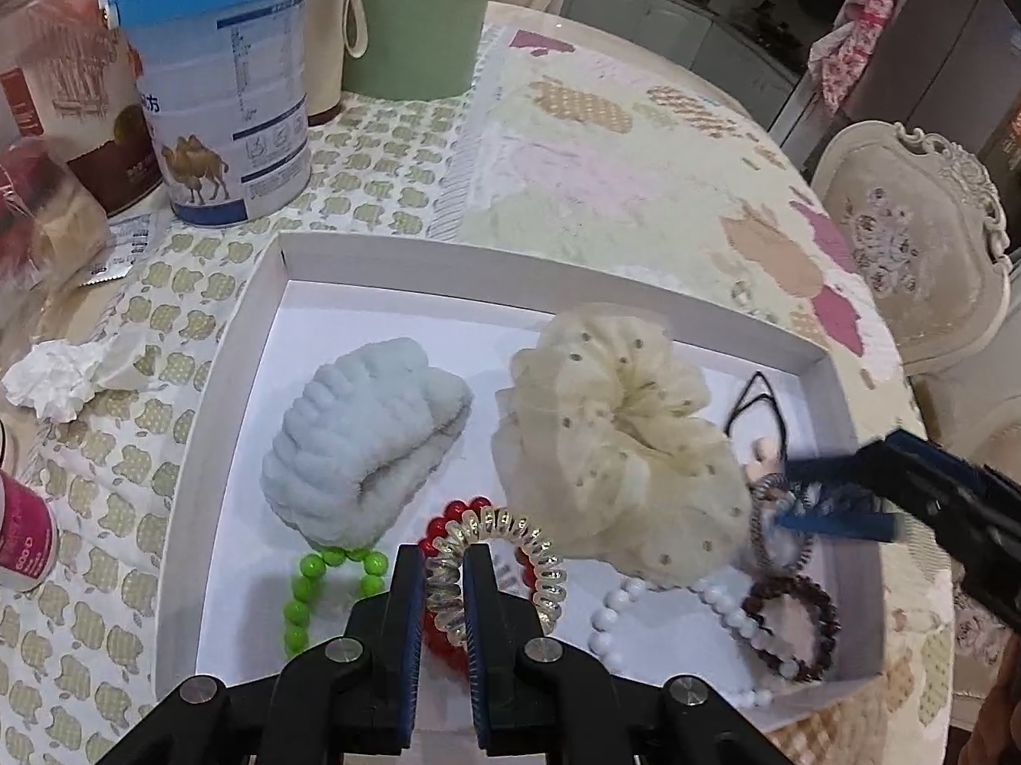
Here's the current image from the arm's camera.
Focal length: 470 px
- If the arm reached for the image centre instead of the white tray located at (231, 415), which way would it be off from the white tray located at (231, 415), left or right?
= right
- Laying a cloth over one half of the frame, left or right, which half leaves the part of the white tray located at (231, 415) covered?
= left
